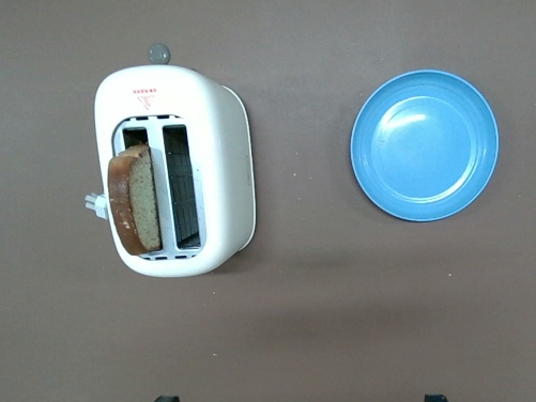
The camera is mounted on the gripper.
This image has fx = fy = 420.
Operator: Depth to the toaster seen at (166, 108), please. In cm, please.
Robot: 41.3 cm
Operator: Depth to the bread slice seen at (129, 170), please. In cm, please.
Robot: 38.6 cm
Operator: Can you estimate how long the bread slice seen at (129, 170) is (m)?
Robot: 0.102 m
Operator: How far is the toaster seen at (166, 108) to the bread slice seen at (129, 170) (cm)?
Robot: 7.6 cm
